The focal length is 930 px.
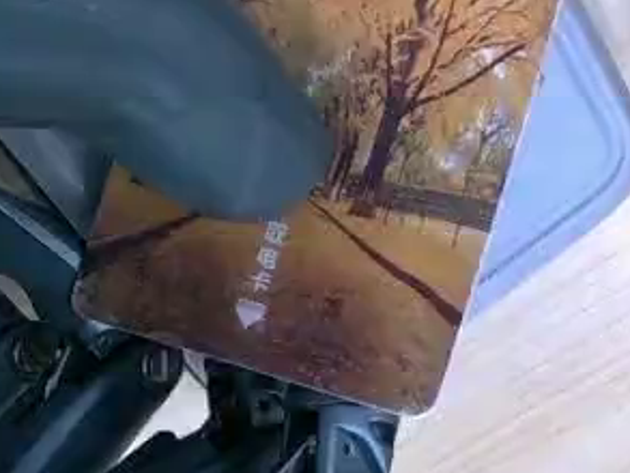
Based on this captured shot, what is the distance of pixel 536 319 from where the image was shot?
24.9cm

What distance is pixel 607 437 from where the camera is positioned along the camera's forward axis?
0.863ft

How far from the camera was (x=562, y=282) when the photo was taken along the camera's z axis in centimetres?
24.8

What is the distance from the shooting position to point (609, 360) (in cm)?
25.6

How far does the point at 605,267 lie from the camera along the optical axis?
0.816 ft

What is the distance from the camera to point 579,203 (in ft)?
0.63
